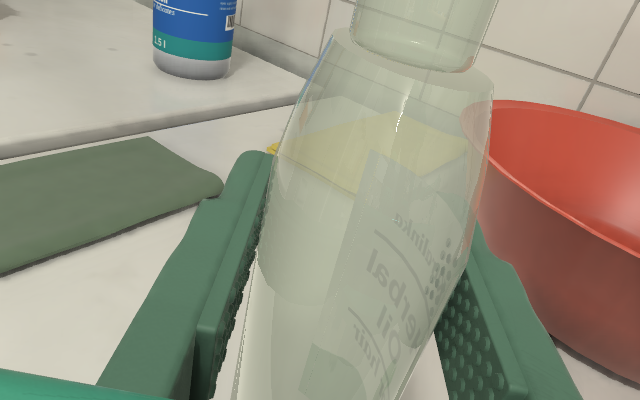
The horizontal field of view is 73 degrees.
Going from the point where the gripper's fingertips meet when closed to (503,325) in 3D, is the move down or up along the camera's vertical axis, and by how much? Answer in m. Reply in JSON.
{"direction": "down", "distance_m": 0.029}

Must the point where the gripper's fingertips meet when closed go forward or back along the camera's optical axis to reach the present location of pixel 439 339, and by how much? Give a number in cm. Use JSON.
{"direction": "back", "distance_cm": 4.0}

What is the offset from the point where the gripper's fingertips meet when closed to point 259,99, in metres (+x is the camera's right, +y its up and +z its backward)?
(-0.094, 0.136, -0.460)

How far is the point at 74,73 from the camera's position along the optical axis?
1.767 ft

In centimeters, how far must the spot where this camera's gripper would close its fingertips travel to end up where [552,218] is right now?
16.9

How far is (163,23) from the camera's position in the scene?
1.881 ft

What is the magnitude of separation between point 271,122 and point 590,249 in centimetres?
38.4

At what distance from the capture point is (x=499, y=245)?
310 mm

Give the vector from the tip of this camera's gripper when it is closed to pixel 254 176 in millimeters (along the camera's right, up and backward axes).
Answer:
(-27, 2, 31)

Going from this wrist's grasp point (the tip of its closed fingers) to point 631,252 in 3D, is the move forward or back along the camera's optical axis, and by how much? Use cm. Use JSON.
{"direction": "forward", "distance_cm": 7.2}

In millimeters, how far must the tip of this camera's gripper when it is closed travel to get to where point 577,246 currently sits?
175

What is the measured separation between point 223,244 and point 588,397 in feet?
0.93

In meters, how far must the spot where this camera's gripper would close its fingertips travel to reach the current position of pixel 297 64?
0.68

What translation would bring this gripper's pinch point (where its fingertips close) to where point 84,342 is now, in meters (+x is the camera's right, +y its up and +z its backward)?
(-0.134, -0.079, -0.083)

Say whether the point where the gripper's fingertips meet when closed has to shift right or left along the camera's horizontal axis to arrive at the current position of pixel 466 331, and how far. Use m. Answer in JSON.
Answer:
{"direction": "right", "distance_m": 0.022}

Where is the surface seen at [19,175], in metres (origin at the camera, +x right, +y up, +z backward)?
(-0.224, 0.018, -0.324)

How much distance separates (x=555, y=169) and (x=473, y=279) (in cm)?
44.1

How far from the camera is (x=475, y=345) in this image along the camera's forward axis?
0.290ft

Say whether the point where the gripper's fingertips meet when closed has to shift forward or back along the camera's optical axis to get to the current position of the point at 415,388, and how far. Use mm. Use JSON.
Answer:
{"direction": "forward", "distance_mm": 102}

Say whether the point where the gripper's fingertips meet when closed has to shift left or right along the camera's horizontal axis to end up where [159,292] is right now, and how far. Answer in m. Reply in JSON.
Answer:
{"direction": "left", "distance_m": 0.037}
